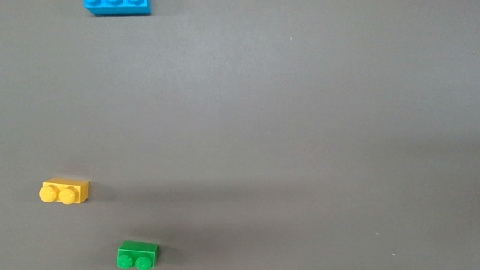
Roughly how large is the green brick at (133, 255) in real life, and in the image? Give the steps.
Physical size ≈ 6.4 cm
Endpoints: (118, 253), (156, 258)
Size in pixels = √((156 − 118)² + (258 − 253)²) = 38 px
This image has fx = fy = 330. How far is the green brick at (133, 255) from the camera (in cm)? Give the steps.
Depth = focal length × physical size / size in pixels = 330 × 6.4 / 38 = 55.6 cm
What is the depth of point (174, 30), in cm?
52.6
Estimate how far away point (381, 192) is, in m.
0.581
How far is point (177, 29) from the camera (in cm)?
52.6
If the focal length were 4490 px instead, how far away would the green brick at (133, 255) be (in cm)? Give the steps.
Depth = focal length × physical size / size in pixels = 4490 × 6.4 / 38 = 756.2 cm
